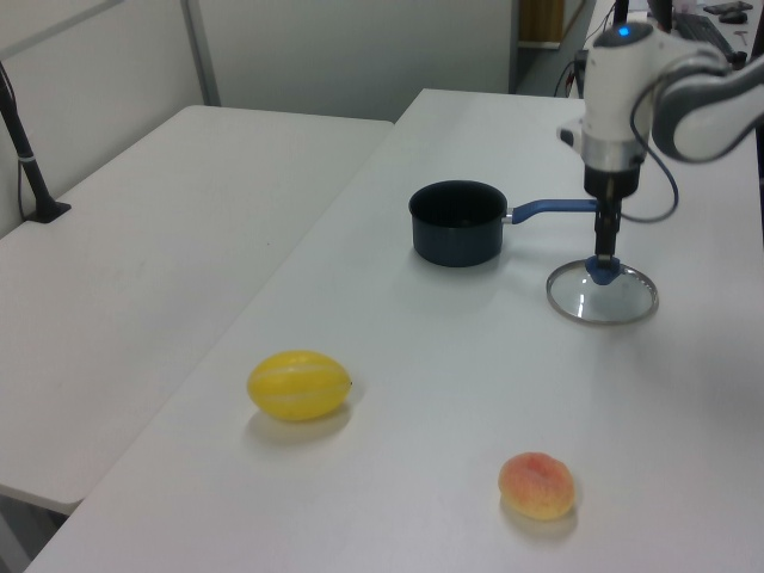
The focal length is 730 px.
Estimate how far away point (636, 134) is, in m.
0.944
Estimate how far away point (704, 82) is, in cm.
82.9
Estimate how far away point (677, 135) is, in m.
0.837
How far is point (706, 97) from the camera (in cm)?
81.4
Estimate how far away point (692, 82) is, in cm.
83.7
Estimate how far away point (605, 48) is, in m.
0.883
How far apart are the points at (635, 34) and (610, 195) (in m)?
0.223
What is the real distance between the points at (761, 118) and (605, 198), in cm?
23.9
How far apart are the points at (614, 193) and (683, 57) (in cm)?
19.9
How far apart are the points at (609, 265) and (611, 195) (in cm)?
11.9
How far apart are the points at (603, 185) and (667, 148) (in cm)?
15.1
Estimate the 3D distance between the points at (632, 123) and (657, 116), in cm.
8.2
